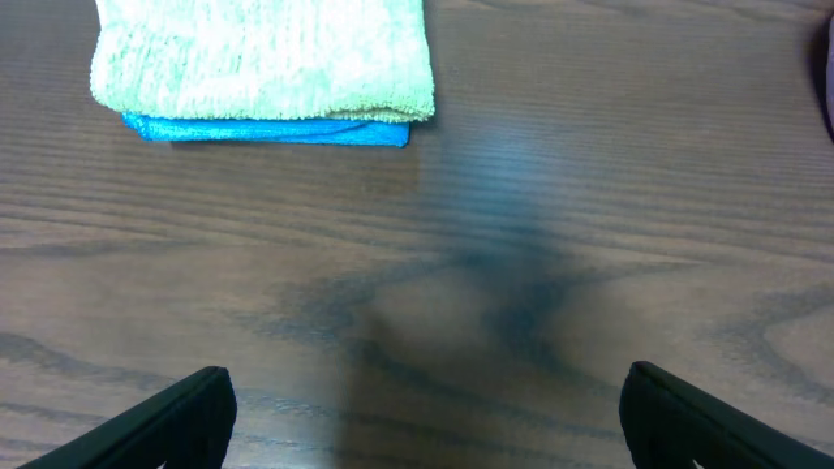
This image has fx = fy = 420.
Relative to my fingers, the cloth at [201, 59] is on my left.
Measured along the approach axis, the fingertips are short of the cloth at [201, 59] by 5.6 inches.
